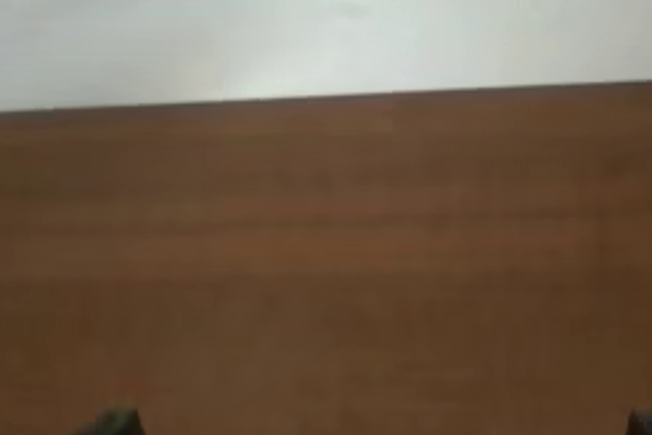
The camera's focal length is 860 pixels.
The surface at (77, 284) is 0.0 cm above the work surface.
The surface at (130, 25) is 9.6 cm above the work surface.
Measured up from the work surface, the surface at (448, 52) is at 4.7 cm.
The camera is 54.2 cm above the work surface.
